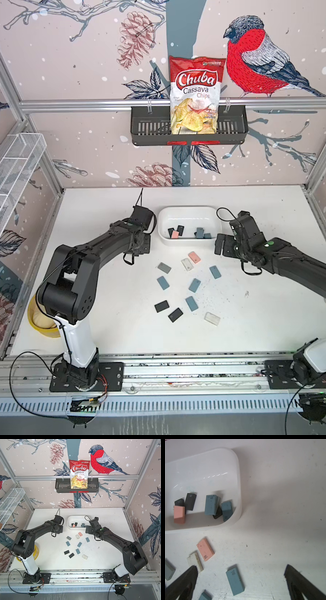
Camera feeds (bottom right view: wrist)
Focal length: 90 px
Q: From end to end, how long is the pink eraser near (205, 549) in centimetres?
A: 5
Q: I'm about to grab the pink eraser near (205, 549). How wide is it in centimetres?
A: 3
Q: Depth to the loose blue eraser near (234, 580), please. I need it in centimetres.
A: 19
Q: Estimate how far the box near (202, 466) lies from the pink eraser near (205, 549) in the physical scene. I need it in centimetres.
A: 19
